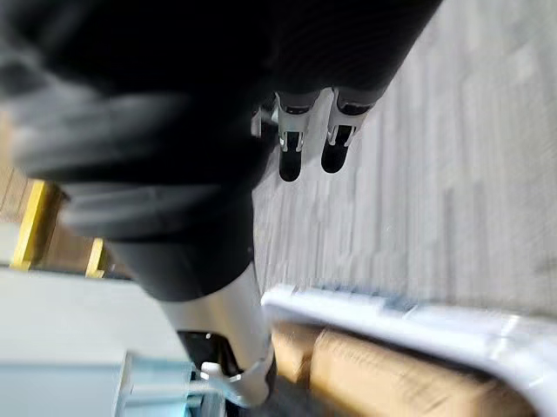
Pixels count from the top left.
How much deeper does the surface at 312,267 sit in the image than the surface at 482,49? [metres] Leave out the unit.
0.542
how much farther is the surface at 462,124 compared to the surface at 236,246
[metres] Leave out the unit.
0.598
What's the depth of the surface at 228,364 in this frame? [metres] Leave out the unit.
0.094
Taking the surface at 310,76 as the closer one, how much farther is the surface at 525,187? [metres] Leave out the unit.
0.455
